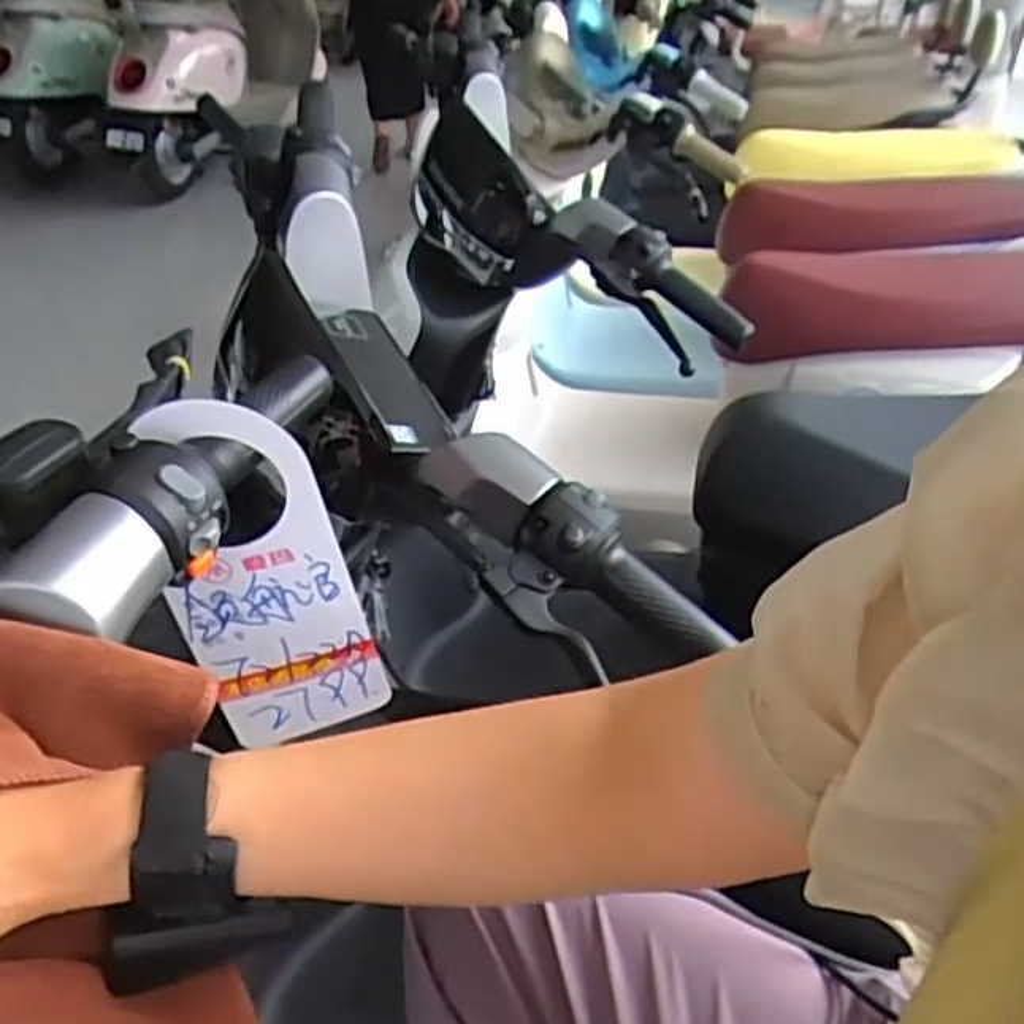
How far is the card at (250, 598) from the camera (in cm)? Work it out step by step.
Opposite edges: (189, 399), (312, 733)
Real size ≈ 20.2 cm
Size in pixels = √((312 - 189)² + (733 - 399)²) = 356 px
Focal length ≈ 920 px
Distance = focal length × real size / size in pixels = 920 × 20.2 / 356 = 52.2 cm
